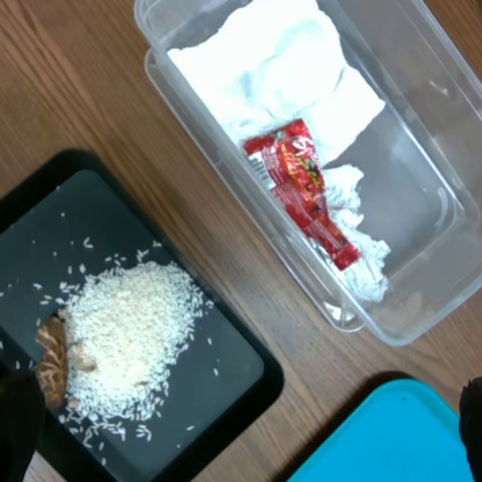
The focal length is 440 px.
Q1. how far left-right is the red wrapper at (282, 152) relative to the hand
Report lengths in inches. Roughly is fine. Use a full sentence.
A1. With respect to the gripper tips, the lateral displacement of the red wrapper at (282, 152) is 1 inch right.

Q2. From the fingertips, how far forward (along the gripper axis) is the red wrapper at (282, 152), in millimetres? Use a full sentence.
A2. Moving straight along its axis, the tool tip reaches the level of the red wrapper at (282, 152) after 301 millimetres.

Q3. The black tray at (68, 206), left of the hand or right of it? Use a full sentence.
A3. Horizontally, the black tray at (68, 206) is offset from the gripper to the left.

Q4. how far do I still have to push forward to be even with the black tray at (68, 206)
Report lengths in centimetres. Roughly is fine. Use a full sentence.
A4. The approach-axis offset between the TCP and the black tray at (68, 206) is 29 centimetres.

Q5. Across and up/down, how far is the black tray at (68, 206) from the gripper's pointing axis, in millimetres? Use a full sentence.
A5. The gripper should go 164 millimetres to the left and 70 millimetres down.

